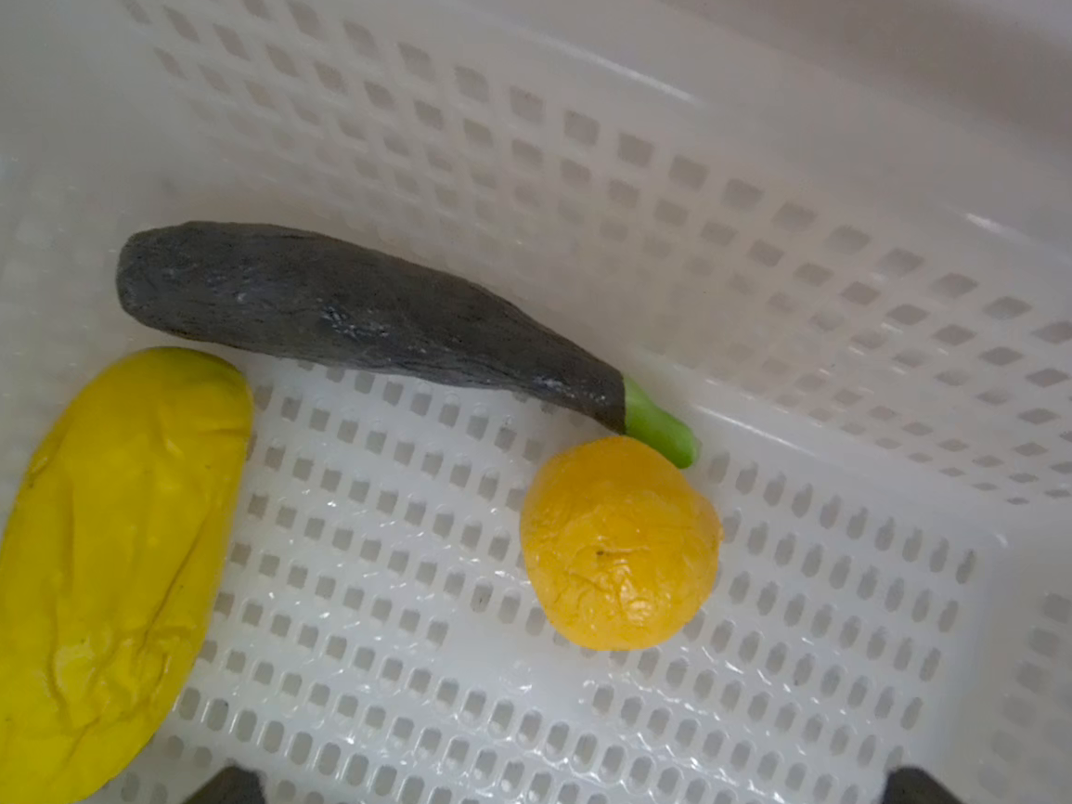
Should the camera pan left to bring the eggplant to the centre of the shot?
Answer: yes
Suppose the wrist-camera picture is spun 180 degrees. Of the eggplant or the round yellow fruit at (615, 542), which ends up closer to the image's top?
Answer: the round yellow fruit
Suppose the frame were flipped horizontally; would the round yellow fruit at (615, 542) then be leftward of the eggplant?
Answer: yes
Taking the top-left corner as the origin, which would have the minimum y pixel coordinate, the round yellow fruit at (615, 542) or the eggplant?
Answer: the eggplant
